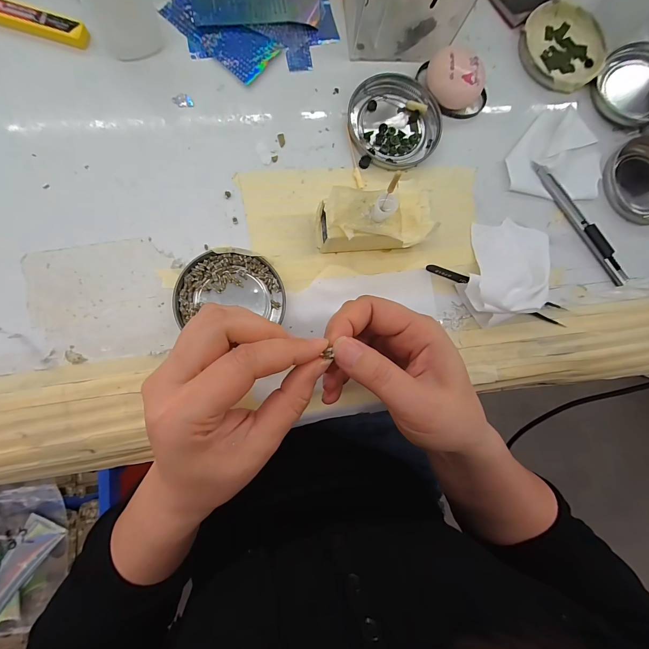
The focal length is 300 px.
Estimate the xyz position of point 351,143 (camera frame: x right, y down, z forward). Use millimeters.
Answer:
(22, -151, 254)

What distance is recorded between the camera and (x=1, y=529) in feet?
1.361

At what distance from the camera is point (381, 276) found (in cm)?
24.6

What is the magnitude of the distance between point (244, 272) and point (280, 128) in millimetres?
124

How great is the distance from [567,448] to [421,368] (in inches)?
62.17

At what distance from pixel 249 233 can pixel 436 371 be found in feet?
0.561

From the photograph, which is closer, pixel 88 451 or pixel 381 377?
pixel 381 377

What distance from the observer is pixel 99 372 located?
0.690 feet

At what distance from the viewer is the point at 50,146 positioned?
0.721 ft

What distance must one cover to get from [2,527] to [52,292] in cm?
46.7

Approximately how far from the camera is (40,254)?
0.213 m

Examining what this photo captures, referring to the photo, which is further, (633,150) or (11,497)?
(11,497)

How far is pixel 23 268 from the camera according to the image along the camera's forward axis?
21.0 centimetres

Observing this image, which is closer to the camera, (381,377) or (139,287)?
(381,377)

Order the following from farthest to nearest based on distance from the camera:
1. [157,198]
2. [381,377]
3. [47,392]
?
[157,198] → [47,392] → [381,377]

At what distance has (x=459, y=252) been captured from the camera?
0.847 ft

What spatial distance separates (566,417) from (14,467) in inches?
64.39

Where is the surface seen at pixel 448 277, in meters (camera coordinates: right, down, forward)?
(0.103, -0.039, 0.253)

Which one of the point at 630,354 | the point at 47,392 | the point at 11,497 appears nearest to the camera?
the point at 47,392

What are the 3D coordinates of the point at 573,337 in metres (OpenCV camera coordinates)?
(0.213, 0.012, 0.262)

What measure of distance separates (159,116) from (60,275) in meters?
0.146

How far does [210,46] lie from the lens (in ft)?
0.798

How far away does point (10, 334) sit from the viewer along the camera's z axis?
0.675 ft
